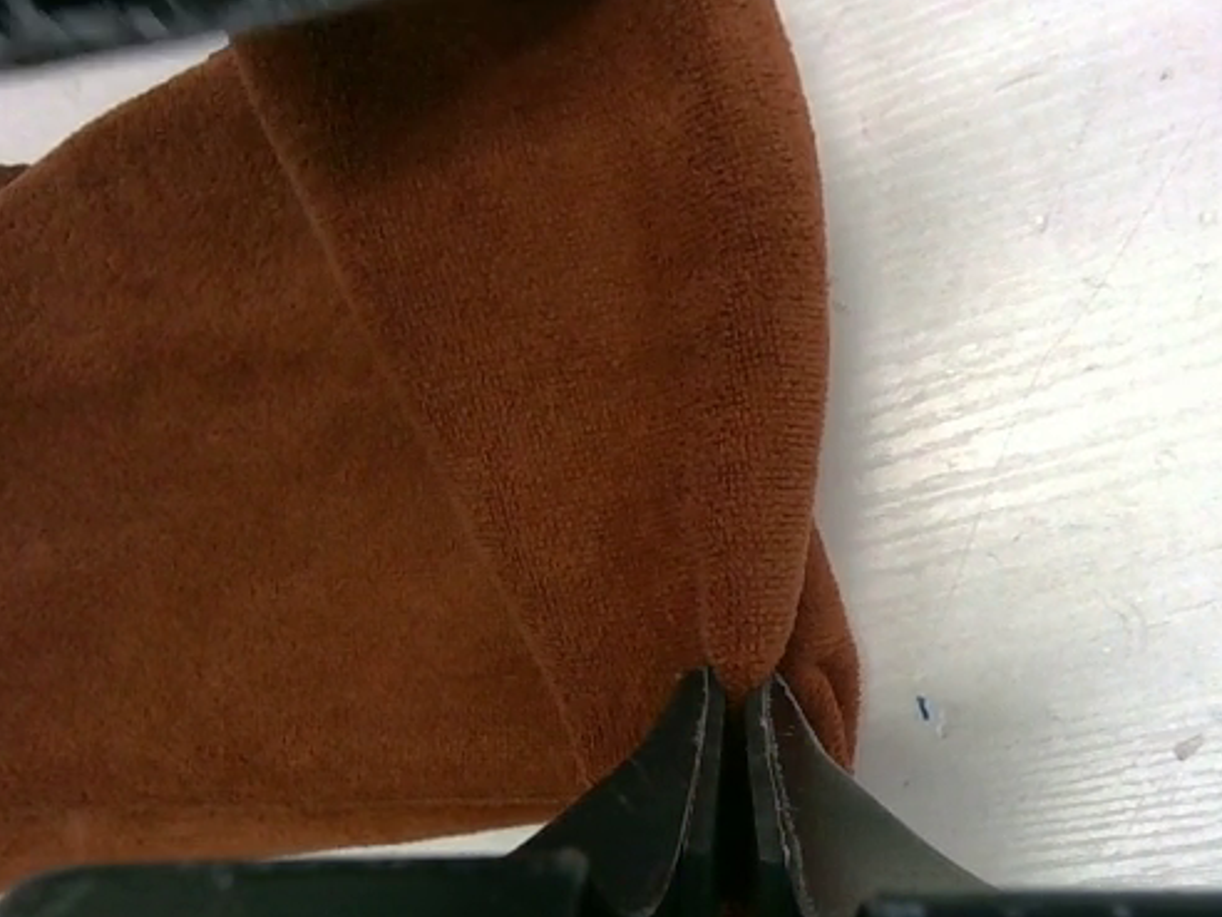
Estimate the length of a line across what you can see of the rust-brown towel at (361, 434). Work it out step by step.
Real span ~ 14.2 cm
Edges: (311, 27), (411, 836)
Span in pixels = sqrt((411 - 311)**2 + (836 - 27)**2) = 815 px
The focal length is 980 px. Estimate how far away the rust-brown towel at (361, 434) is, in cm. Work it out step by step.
Distance from the camera = focal length * real span / span in pixels = 980 * 14.2 / 815 = 17.1 cm
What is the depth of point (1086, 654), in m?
0.163
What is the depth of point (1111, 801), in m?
0.161
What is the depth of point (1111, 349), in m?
0.163
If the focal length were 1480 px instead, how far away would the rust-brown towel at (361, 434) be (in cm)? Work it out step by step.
Distance from the camera = focal length * real span / span in pixels = 1480 * 14.2 / 815 = 25.8 cm
